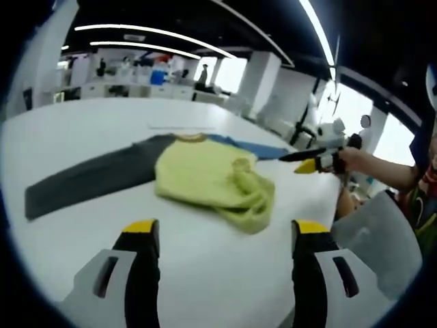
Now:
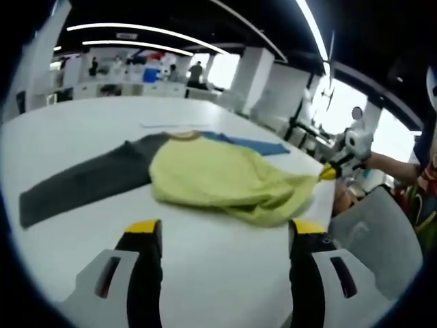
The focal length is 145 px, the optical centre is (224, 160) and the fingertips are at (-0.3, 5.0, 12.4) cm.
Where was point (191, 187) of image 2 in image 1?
[194, 186]
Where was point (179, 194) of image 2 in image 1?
[183, 192]
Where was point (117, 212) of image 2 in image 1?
[121, 207]
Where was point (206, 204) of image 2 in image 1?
[207, 203]
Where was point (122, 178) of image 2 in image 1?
[127, 175]
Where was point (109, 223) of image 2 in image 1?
[112, 217]
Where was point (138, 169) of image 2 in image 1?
[144, 167]
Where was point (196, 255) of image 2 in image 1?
[196, 251]
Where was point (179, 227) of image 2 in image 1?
[181, 224]
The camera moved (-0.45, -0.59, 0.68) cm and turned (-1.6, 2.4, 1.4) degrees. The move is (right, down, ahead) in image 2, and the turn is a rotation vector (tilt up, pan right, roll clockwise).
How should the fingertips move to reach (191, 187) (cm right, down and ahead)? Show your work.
In image 1: (194, 186)
Lens distortion: small
With the camera's turn undone = (194, 186) rotated by (1.6, -2.4, -1.4) degrees = (188, 183)
Parallax in y = 183 - 187 = -4 px, too small to triangulate
Estimated depth ≈ 25.6 cm
Right of the camera ≈ -5.9 cm
Down from the camera ≈ 4.9 cm
From the fingertips = (right, down, depth) - fingertips = (-5.9, 4.9, 25.6) - (-0.3, 5.0, 12.4) = (-5.6, -0.1, 13.2) cm
Would the fingertips close on that exact spot? no
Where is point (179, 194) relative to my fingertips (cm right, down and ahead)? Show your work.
In image 1: (183, 192)
Lens distortion: small
With the camera's turn undone = (183, 192) rotated by (1.6, -2.4, -1.4) degrees = (177, 189)
Parallax in y = 189 - 194 = -5 px, too small to triangulate
Estimated depth ≈ 23.1 cm
Right of the camera ≈ -7.4 cm
Down from the camera ≈ 5.6 cm
From the fingertips = (right, down, depth) - fingertips = (-7.4, 5.6, 23.1) - (-0.3, 5.0, 12.4) = (-7.1, 0.6, 10.7) cm
Would the fingertips close on that exact spot? no
